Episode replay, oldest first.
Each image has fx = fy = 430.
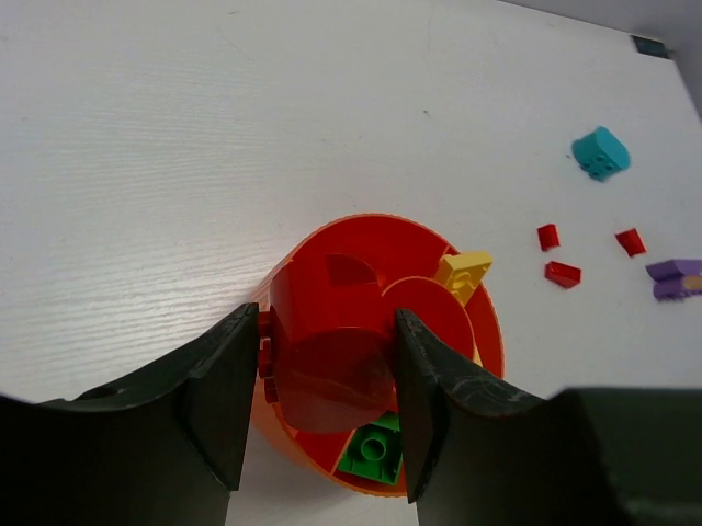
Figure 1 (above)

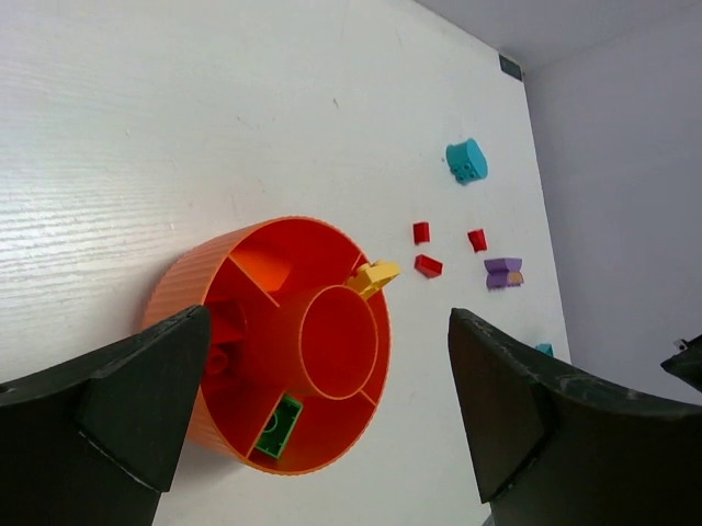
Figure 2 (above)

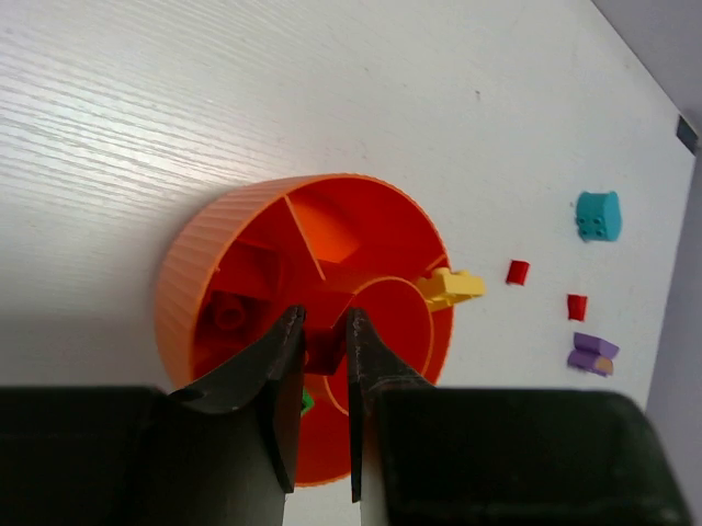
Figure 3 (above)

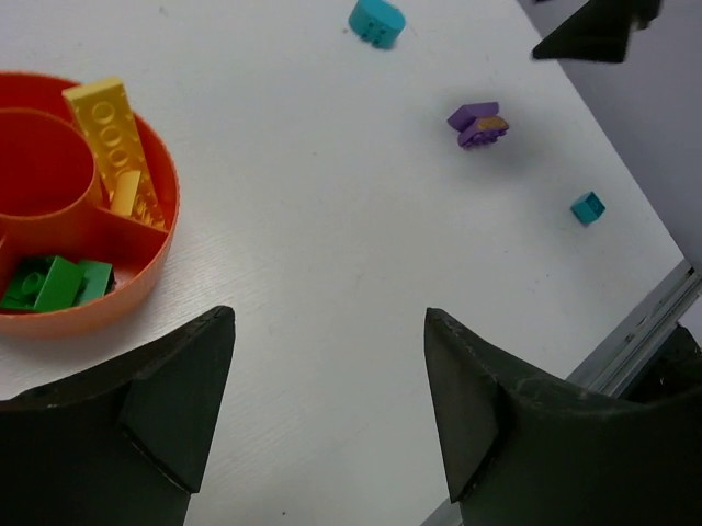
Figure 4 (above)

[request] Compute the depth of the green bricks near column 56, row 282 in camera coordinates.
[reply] 9.2 in
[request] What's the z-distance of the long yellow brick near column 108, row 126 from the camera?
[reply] 10.2 in
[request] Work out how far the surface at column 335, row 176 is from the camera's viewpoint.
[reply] 17.2 in
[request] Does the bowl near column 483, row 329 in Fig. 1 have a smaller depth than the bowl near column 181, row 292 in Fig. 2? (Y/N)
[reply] N
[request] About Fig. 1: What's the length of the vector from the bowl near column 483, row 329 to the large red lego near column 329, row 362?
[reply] 6.6 in
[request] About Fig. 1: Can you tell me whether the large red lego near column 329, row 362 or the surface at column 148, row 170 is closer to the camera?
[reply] The large red lego near column 329, row 362
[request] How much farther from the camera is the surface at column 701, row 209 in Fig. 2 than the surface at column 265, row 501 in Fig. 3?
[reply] 26.8 in
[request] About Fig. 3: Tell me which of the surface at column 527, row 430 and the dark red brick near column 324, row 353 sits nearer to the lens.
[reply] The surface at column 527, row 430
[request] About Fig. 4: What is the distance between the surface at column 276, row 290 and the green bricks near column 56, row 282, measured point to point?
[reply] 6.8 in
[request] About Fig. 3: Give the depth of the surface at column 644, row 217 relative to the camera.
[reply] 24.9 in
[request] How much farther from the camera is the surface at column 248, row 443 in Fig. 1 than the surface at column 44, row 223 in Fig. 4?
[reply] 2.4 in
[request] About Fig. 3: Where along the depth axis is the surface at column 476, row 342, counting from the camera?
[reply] 16.6 in
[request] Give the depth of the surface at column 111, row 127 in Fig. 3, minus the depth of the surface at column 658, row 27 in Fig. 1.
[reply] -18.5 in
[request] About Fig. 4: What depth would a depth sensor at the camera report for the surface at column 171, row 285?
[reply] 13.3 in
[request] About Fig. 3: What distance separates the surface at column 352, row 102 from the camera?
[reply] 11.9 in
